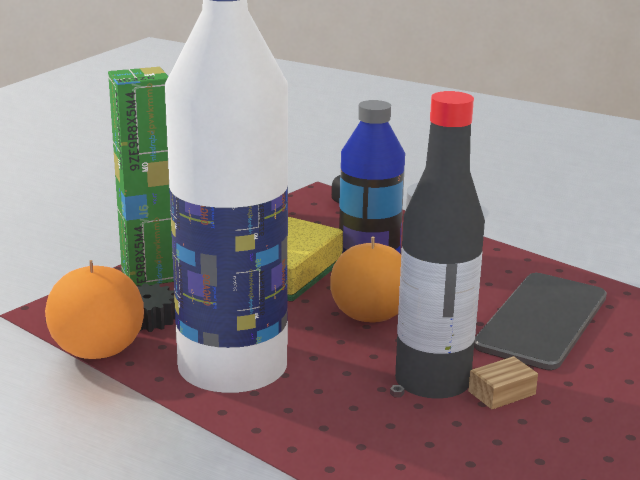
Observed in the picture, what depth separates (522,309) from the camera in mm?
950

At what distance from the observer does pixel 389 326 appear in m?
0.94

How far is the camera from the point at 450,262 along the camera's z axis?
786 millimetres

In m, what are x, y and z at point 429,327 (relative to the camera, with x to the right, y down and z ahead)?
(0.082, 0.065, 0.810)

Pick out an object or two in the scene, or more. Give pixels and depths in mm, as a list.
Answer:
- bottle (441, 259): 785 mm

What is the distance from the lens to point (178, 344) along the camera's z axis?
85.1cm

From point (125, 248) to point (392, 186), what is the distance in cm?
25.1

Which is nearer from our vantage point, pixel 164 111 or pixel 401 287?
pixel 401 287

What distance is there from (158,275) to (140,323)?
12.8 centimetres

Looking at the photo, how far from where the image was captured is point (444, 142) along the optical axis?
0.76 metres

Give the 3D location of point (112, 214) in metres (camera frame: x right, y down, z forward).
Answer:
(-0.219, -0.027, 1.147)

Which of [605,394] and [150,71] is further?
[150,71]

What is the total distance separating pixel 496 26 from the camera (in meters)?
3.26

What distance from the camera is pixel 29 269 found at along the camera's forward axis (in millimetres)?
1027

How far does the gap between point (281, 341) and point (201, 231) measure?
0.395ft

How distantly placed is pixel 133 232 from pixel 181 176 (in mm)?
208

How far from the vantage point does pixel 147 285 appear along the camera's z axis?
0.95 m

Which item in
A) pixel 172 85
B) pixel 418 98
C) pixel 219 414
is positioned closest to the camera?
pixel 172 85
